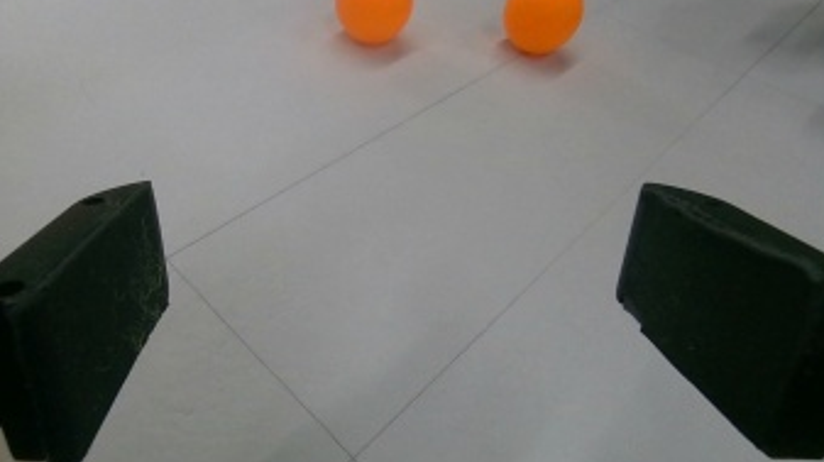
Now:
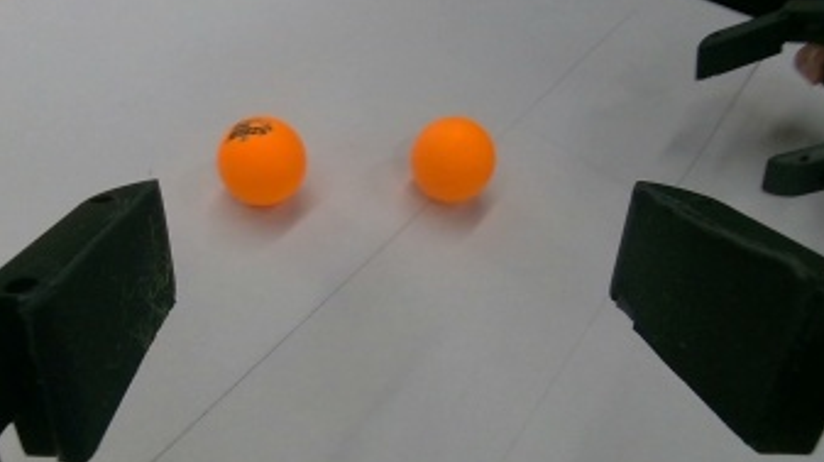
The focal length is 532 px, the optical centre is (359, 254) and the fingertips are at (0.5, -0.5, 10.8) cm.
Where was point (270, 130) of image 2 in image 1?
out of view
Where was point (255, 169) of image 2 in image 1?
[367, 4]
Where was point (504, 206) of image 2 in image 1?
[586, 66]
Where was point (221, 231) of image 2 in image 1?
[330, 64]
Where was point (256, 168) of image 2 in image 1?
[368, 2]
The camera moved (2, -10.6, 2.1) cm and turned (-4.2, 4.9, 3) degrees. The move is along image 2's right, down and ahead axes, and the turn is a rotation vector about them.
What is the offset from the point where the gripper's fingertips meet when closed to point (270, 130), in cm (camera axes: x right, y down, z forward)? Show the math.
Same point in image 1: out of view, so can't triangulate
Depth ≈ 22.4 cm
Right of the camera = (x − centre x) × depth / focal length = (270 − 359) × 22.4 / 532 = -3.7 cm
Down from the camera = (y − centre y) × depth / focal length = (130 − 254) × 22.4 / 532 = -5.2 cm
From the fingertips = (right, down, depth) − fingertips = (-3.7, -5.2, 22.4) − (0.5, -0.5, 10.8) = (-4.2, -4.7, 11.6) cm
Between the fingers? no
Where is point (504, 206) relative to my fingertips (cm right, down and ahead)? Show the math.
Same point in image 1: (586, 66)
Lens distortion: small
Without the rotation = (586, 66) rotated by (4.2, -4.9, -3) degrees = (529, 17)
Shift in y = 17 − 206 = -189 px
Pixels from centre = 17 − 254 = -237 px
Depth = (focal length × move down − pixels from centre × move ahead) / shift = (532 × (-10.6) − (-237) × 2.1) / (-189) = (-5639.2 − (-497.7)) / (-189) = -5141.5 / (-189) = 27.2 cm
Right of the camera = (x − centre x) × depth / focal length = (504 − 359) × 27.2 / 532 = 7.4 cm
Down from the camera = (y − centre y) × depth / focal length = (206 − 254) × 27.2 / 532 = -2.5 cm
From the fingertips = (right, down, depth) − fingertips = (7.4, -2.5, 27.2) − (0.5, -0.5, 10.8) = (6.9, -2.0, 16.4) cm
Between the fingers? no
